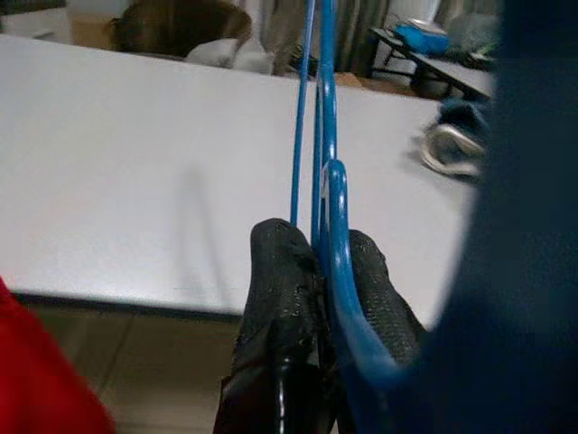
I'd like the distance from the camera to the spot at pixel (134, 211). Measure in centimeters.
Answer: 32.1 cm.
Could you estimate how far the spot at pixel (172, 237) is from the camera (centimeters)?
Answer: 29.9 cm.
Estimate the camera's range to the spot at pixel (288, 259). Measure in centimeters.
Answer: 7.4 cm.
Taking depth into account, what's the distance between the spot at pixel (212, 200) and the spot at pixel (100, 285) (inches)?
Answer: 5.2 in.
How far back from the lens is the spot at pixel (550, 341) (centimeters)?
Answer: 4.2 cm.
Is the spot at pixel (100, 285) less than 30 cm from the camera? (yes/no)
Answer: Yes.
